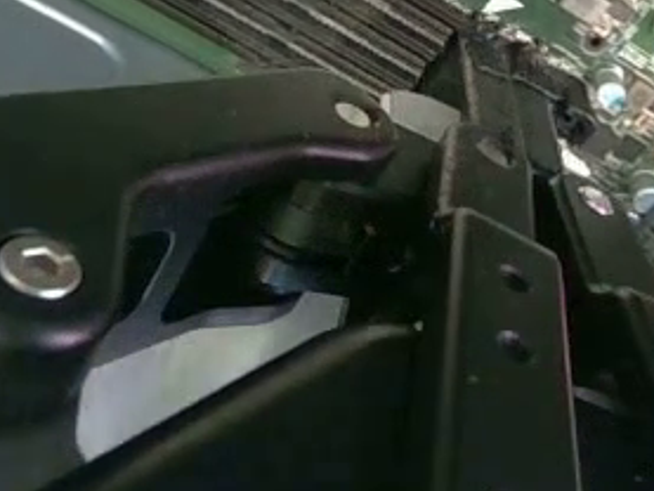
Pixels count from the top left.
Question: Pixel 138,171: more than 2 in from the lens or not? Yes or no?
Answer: Yes.

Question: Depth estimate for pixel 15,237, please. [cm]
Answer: 7 cm.

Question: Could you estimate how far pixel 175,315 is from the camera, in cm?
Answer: 10 cm.

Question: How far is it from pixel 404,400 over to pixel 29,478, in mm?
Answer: 30 mm.

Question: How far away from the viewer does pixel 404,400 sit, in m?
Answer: 0.08 m.

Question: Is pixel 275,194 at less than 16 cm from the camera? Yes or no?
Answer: Yes.

